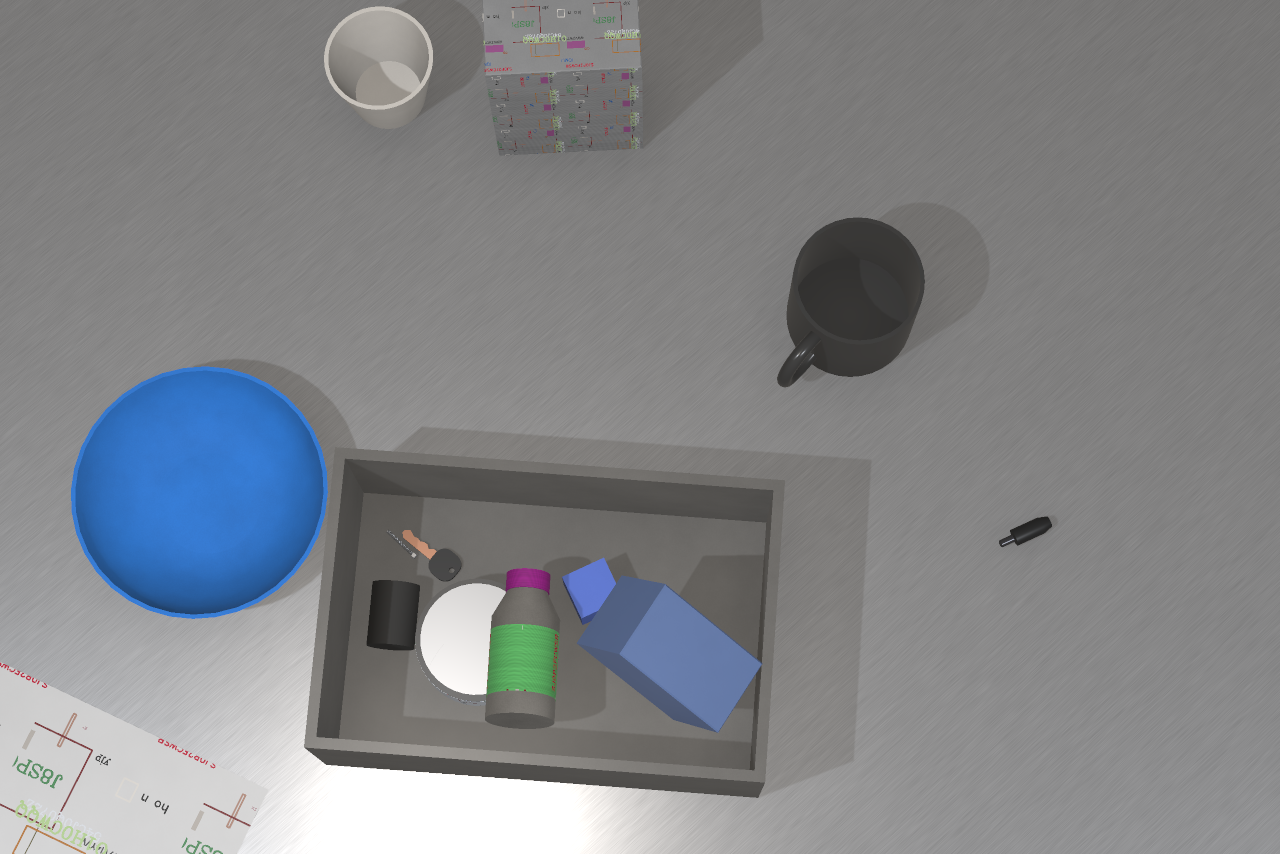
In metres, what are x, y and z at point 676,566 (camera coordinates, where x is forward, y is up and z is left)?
(1.876, -0.098, -0.026)

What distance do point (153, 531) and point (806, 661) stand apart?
468 millimetres

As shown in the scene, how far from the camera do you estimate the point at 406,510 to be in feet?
6.187

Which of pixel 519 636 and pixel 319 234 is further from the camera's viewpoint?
pixel 319 234

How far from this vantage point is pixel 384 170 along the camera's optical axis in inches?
76.53

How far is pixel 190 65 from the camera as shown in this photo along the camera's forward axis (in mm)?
1962

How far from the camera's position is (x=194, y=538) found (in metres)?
1.881

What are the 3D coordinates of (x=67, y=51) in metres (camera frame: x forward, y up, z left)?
(1.965, 0.276, 0.421)

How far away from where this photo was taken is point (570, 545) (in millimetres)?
1880

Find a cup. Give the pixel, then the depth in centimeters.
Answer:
[380, 65], 195.7 centimeters

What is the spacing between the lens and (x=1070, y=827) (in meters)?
1.838

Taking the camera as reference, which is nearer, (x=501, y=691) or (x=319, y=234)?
(x=501, y=691)

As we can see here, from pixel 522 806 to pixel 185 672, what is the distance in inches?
10.00

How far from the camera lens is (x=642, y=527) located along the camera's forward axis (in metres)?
1.882

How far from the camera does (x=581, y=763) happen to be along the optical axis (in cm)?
173.0

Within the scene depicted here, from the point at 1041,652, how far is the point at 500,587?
0.380 metres

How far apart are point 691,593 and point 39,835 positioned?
18.91 inches

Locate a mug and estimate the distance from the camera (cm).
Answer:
(852,299), 191.6 cm
